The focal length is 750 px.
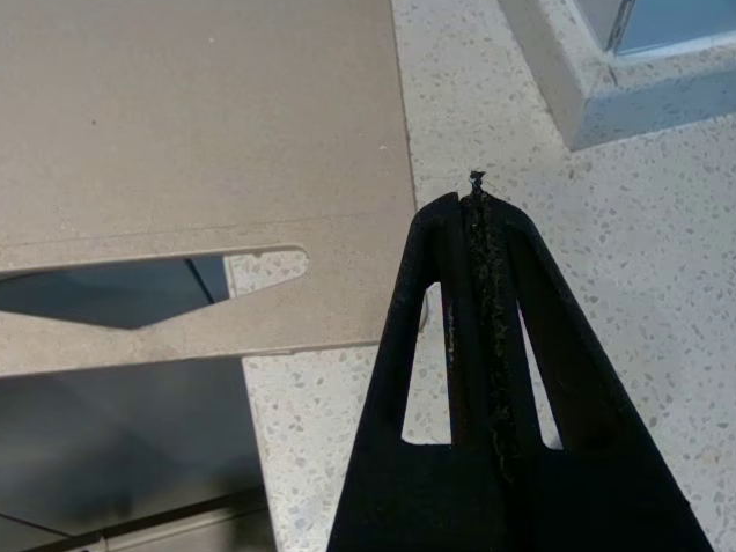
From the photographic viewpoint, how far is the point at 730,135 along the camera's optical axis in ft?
1.125

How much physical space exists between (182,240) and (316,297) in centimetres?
6.7

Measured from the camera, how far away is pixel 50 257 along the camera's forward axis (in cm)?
33.3

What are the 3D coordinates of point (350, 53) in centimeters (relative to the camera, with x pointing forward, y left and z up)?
(37.3, 0.9, 11.2)

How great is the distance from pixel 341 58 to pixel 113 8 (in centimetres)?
12.6

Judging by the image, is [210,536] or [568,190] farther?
[210,536]

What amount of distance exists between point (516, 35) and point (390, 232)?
12.8 centimetres

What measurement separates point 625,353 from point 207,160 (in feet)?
0.671

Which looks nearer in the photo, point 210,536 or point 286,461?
point 286,461

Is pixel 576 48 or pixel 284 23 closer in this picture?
pixel 576 48

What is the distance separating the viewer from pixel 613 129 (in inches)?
13.22

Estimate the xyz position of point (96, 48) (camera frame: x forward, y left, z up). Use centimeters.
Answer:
(38.0, 13.7, 11.6)

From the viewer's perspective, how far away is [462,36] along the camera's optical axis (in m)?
0.377

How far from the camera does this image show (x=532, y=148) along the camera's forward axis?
346 millimetres

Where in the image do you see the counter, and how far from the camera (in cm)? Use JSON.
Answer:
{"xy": [696, 346], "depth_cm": 30.0}

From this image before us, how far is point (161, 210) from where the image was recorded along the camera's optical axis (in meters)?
0.340

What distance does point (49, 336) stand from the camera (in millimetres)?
317

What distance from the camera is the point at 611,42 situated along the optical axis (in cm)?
30.8
